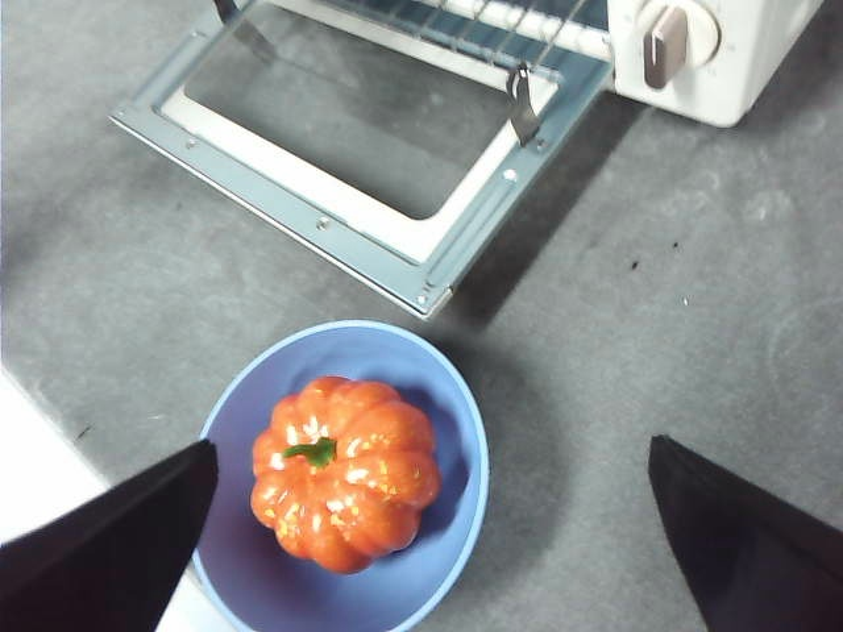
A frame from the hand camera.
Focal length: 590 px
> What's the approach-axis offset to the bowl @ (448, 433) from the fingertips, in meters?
0.142 meters.
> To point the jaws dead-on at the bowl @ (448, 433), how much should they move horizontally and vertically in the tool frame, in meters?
Right: 0.007 meters; down: 0.085 meters.
